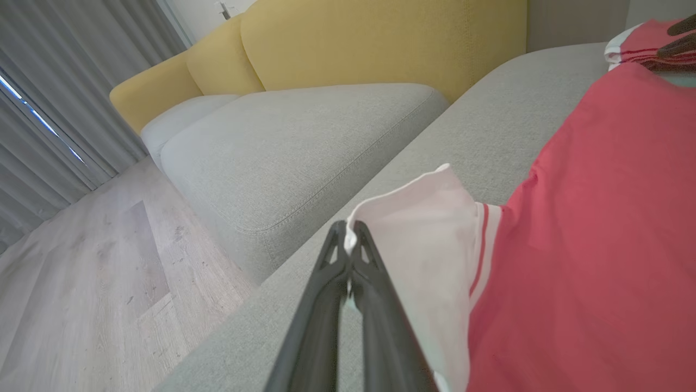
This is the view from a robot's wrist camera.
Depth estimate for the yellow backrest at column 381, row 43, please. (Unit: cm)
It's roughly 68.0 centimetres from the lens.
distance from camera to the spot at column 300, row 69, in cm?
It's about 101.0 centimetres away.
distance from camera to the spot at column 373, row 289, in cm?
7.3 centimetres from the camera.
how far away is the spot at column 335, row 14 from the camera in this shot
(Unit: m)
I'd estimate 0.731 metres.
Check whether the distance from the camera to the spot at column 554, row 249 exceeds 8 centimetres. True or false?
True.
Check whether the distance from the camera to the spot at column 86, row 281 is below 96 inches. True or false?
True.
